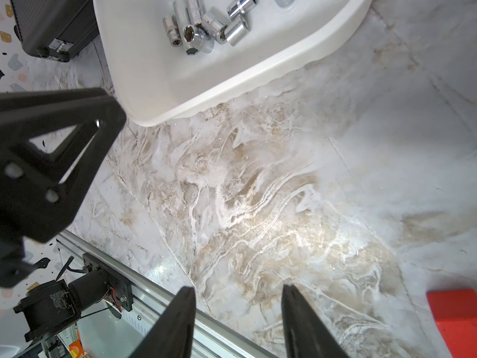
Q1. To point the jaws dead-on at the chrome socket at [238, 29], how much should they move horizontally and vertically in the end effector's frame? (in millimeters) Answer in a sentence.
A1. Aligning the claw with the chrome socket at [238, 29] in the gripper's frame takes 3 millimeters to the left and 120 millimeters up.

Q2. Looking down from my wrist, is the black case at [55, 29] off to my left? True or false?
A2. True

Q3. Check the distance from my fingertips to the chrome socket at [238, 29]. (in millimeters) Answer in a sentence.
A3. The gap from the gripper tips to the chrome socket at [238, 29] is around 205 millimeters.

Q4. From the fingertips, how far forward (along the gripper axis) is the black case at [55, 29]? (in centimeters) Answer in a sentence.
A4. In the pointing direction, the distance still to close between the jaws and the black case at [55, 29] is 28.3 centimeters.

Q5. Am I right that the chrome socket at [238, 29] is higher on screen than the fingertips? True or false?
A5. True.

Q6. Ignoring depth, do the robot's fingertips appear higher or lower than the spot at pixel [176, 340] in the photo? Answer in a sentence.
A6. The robot's fingertips are higher in the photo.

